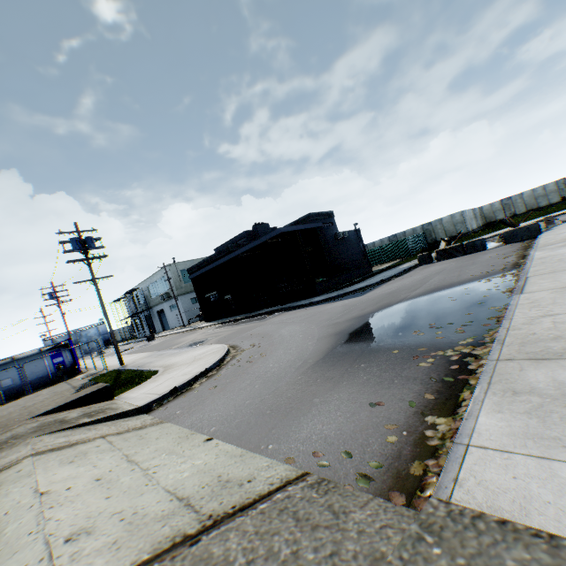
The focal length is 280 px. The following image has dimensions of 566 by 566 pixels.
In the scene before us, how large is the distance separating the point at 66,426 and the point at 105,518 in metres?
5.28

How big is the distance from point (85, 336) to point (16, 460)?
71.3 m

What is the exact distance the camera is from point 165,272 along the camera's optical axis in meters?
41.4

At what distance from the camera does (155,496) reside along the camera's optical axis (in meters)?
3.10

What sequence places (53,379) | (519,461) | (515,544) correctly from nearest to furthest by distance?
(515,544) < (519,461) < (53,379)

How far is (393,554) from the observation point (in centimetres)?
180

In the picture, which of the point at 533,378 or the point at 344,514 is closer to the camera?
the point at 344,514

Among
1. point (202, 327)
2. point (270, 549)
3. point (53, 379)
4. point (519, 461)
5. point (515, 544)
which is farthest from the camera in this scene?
point (202, 327)

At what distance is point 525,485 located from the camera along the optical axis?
213 cm

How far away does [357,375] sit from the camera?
5590mm

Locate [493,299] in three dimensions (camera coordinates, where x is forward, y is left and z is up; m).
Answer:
(7.61, -5.64, -0.44)

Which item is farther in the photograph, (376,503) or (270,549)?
(376,503)

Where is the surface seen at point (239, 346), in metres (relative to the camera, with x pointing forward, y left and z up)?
(13.01, 2.01, -2.91)

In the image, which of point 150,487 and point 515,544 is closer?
point 515,544

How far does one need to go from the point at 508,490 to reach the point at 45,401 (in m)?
14.1

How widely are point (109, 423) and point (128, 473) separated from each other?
387cm

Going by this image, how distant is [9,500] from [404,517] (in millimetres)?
4614

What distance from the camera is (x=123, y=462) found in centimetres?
418

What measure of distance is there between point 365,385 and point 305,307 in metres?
14.5

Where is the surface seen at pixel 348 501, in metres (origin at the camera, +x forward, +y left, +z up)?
(2.66, -0.62, -2.05)

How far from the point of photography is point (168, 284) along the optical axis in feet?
148

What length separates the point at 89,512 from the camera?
2895 millimetres

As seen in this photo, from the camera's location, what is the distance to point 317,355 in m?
7.71
